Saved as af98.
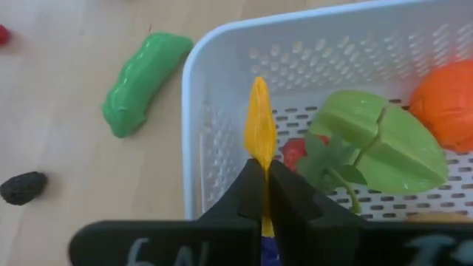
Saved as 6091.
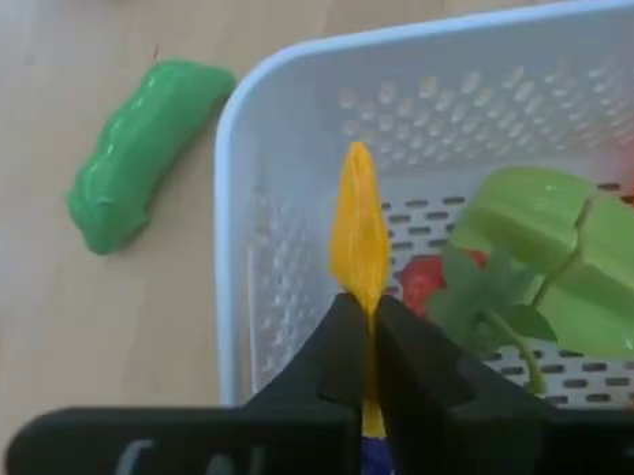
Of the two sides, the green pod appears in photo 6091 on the left.
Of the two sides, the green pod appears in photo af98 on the left.
